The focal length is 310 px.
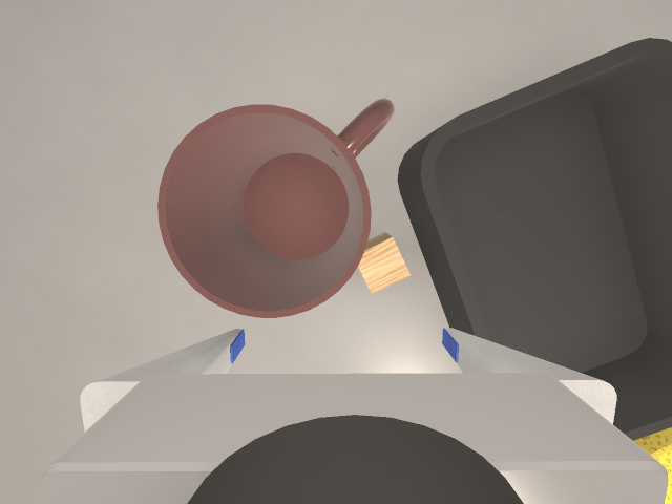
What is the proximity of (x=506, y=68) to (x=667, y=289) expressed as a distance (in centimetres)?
19.2

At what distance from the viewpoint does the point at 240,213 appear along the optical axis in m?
0.22

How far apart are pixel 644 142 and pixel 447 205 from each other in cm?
12.1

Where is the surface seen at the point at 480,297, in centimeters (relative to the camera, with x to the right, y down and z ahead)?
(11.2, 3.6, 24.4)

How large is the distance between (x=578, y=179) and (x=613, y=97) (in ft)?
0.18

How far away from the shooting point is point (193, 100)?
0.22m

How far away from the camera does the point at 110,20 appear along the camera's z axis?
0.21 metres

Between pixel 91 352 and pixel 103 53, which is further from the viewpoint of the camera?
pixel 91 352

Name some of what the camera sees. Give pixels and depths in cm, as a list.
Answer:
- mug (269, 207): 22.9 cm
- bin (561, 224): 23.5 cm
- cube (382, 264): 21.1 cm

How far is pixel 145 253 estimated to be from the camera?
23.8 centimetres

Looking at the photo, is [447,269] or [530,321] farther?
[530,321]

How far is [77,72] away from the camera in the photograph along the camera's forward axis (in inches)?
8.49

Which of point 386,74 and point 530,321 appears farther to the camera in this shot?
point 530,321

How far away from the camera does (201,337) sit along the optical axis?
25.0 centimetres

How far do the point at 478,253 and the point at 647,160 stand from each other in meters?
0.12

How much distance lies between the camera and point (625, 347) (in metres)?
0.25

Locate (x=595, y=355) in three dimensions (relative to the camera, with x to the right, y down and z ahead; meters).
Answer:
(0.210, 0.084, 0.253)

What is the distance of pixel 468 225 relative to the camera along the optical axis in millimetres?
234
